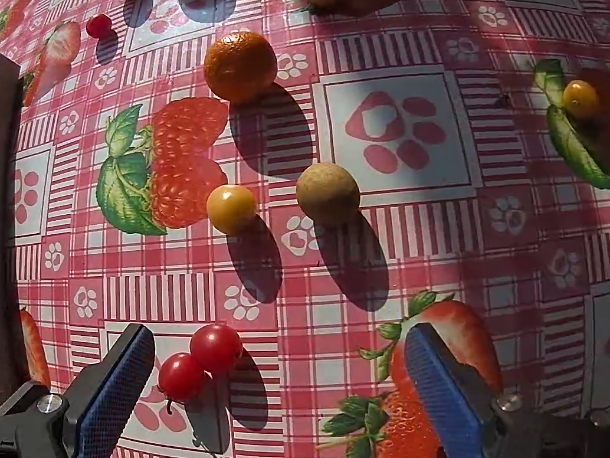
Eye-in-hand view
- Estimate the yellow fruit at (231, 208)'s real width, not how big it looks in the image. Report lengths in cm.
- 2.3 cm
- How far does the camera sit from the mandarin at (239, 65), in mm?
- 158 mm
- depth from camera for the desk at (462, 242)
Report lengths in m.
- 0.149 m
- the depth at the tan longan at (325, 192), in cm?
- 14.5 cm
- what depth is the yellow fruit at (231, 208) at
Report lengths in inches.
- 6.2 in
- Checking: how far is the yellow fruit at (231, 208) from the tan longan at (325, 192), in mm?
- 42 mm
